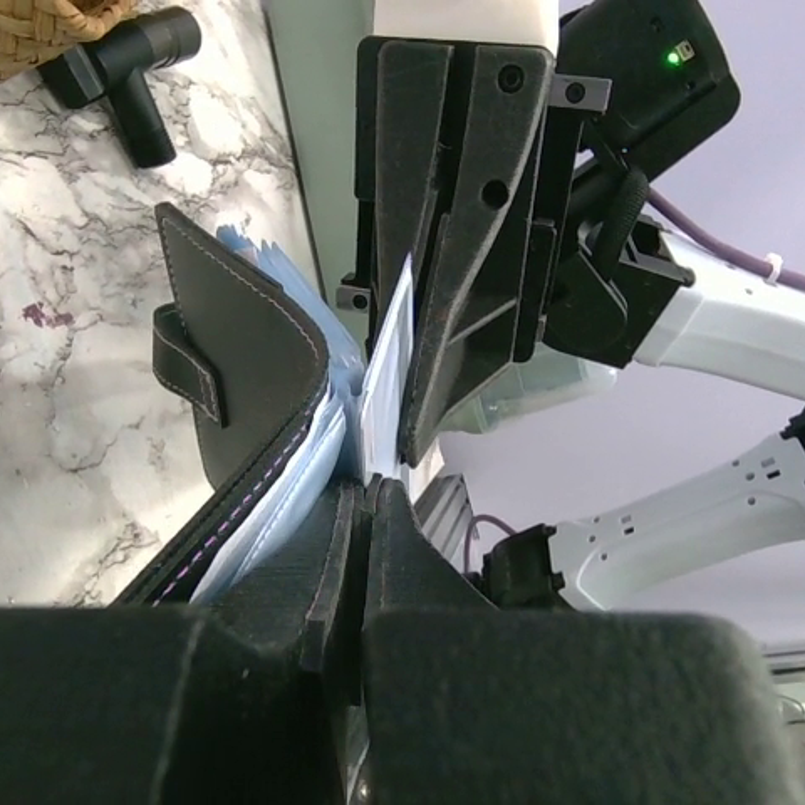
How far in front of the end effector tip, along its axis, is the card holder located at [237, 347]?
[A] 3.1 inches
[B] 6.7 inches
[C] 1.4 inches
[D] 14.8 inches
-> C
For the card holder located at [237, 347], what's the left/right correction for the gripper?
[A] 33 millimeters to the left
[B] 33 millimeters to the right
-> A
